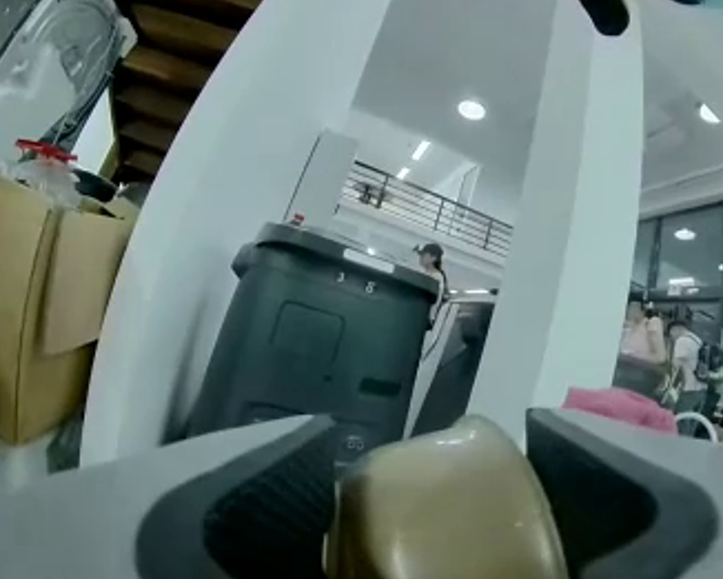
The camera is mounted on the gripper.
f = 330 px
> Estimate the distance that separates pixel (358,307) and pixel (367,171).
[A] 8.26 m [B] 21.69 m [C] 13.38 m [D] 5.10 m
D
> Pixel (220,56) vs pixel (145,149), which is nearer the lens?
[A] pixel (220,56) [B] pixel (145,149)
A
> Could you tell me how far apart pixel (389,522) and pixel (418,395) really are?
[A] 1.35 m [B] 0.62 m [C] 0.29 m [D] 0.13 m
A
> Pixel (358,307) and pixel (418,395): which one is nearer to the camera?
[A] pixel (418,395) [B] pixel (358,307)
B
